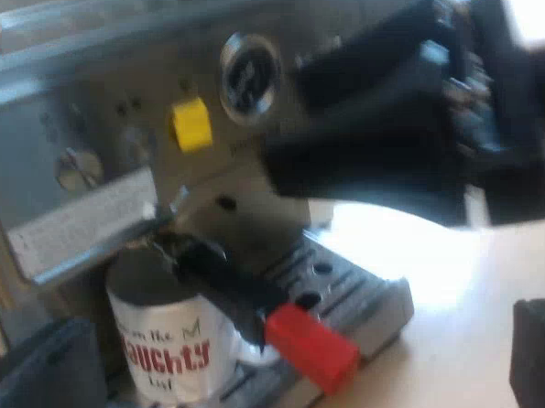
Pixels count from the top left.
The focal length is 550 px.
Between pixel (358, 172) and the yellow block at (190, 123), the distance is 109mm.
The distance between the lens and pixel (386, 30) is 231mm.
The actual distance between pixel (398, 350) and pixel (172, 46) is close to 356mm.
